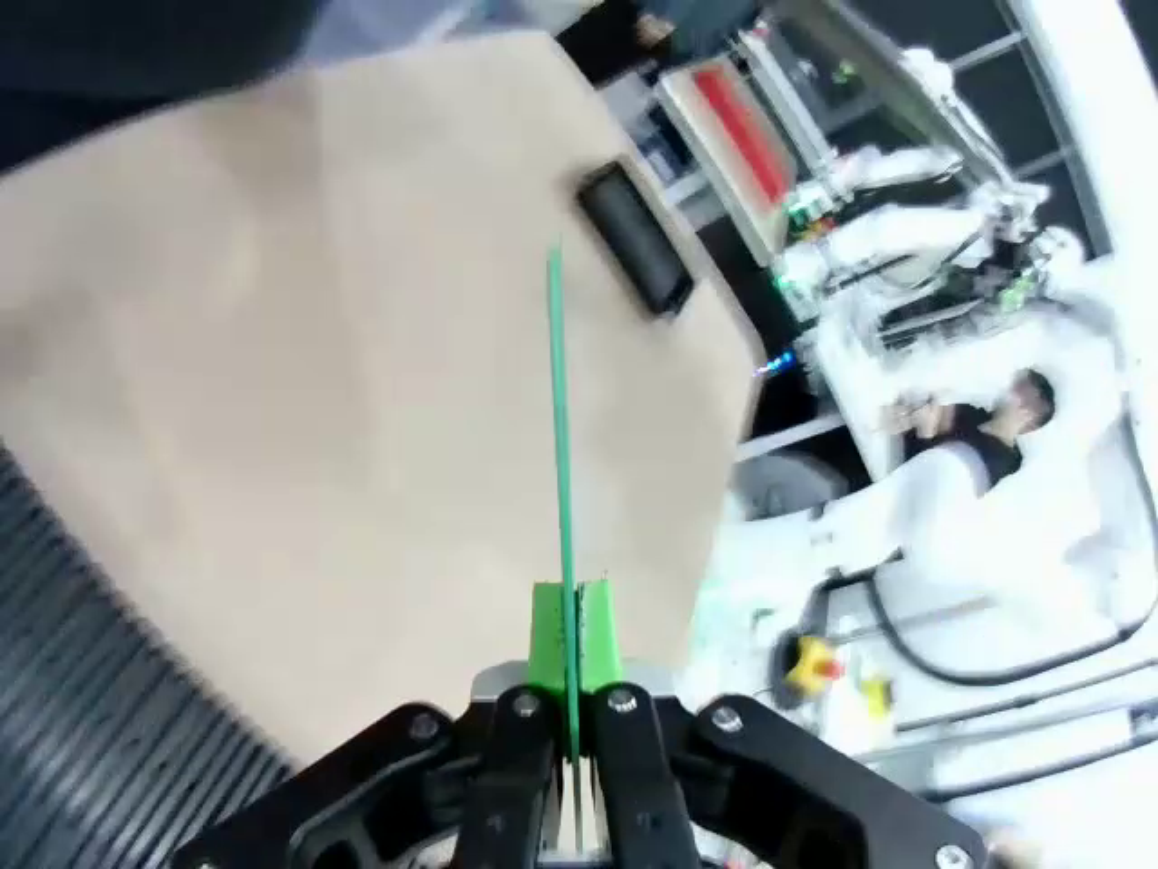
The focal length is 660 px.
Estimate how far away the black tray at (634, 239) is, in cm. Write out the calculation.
Real size ≈ 18.7 cm
Edges: (592, 172), (680, 309)
Size in pixels = √((680 - 592)² + (309 - 172)²) = 163 px
Distance from the camera = focal length · real size / size in pixels = 660 · 18.7 / 163 = 75.7 cm
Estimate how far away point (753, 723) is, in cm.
10.1
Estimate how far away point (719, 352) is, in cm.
85.6
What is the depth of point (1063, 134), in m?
3.23
